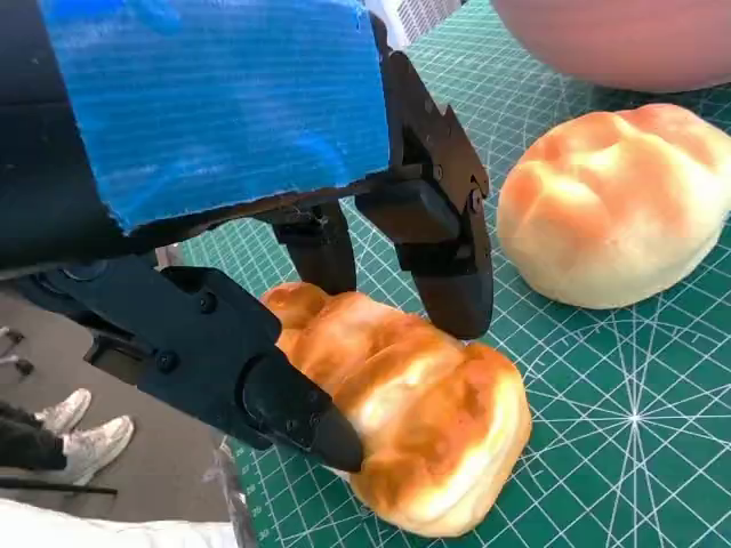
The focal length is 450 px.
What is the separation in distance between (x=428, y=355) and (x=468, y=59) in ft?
0.94

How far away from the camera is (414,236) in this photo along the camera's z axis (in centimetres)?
13.2

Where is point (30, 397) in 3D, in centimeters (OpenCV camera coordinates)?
(-132.1, 47.9, 175.2)

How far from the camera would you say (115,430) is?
51.99 inches

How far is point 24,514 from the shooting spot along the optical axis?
0.45m

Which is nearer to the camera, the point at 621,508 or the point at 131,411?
the point at 621,508

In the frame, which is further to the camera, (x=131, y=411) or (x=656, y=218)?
(x=131, y=411)

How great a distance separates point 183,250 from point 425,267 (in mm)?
268

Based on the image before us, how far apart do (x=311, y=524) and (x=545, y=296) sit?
120mm

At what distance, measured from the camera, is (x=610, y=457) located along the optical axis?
0.13 metres

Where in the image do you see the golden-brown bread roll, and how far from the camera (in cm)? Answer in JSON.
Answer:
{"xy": [400, 422], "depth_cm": 12.2}

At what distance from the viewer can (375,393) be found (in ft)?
0.40

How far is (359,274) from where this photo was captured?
9.23 inches

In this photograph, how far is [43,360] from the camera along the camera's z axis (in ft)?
6.26

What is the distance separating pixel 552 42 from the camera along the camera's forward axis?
19.4cm

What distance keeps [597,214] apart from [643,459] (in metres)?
0.07

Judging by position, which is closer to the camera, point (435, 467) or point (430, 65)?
point (435, 467)

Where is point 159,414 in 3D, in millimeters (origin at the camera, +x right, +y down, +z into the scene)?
(-610, 412, 1326)
